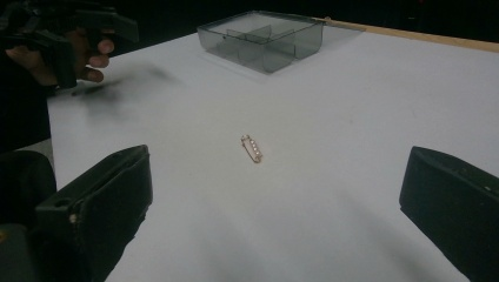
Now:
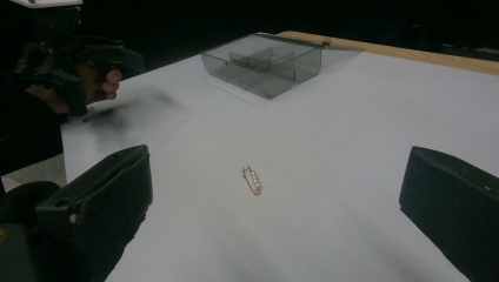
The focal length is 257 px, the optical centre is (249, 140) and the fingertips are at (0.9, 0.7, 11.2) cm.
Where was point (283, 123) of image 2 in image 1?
[282, 97]
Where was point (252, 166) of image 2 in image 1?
[251, 135]
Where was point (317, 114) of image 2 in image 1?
[318, 88]
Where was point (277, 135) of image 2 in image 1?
[276, 108]
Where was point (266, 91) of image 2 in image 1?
[265, 65]
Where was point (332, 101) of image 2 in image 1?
[333, 77]
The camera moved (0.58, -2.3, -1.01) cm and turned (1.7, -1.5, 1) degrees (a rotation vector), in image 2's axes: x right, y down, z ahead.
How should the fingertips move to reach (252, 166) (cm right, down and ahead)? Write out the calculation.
Same point in image 1: (251, 135)
Lens distortion: small
Without the rotation = (251, 135) rotated by (-1.7, 1.5, -1) degrees = (258, 143)
Parallax in y = 143 - 166 = -23 px
Pixels from centre = 143 - 140 = 3 px
Depth = (focal length · move down - pixels from centre · move ahead) / parallax = (257 · (-2.3) - 3 · (-1.01)) / (-23) = (-591.1 - (-3.03)) / (-23) = -588.07 / (-23) = 25.6 cm
Right of the camera = (x - centre x) · depth / focal length = (252 - 249) · 25.6 / 257 = 0.3 cm
Down from the camera = (y - centre y) · depth / focal length = (166 - 140) · 25.6 / 257 = 2.6 cm
From the fingertips = (right, down, depth) - fingertips = (0.3, 2.6, 25.6) - (0.9, 0.7, 11.2) = (-0.6, 1.9, 14.4) cm
Would the fingertips close on that exact spot? no
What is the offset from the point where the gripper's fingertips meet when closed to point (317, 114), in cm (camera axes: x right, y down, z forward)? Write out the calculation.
Same point in image 1: (318, 88)
Lens distortion: small
Without the rotation = (318, 88) rotated by (-1.7, 1.5, -1) degrees = (324, 94)
Parallax in y = 94 - 114 = -20 px
Pixels from centre = 94 - 140 = -46 px
Depth = (focal length · move down - pixels from centre · move ahead) / parallax = (257 · (-2.3) - (-46) · (-1.01)) / (-20) = (-591.1 - 46.46) / (-20) = -637.56 / (-20) = 31.9 cm
Right of the camera = (x - centre x) · depth / focal length = (317 - 249) · 31.9 / 257 = 8.4 cm
Down from the camera = (y - centre y) · depth / focal length = (114 - 140) · 31.9 / 257 = -3.2 cm
From the fingertips = (right, down, depth) - fingertips = (8.4, -3.2, 31.9) - (0.9, 0.7, 11.2) = (7.5, -3.9, 20.7) cm
Would the fingertips close on that exact spot? no
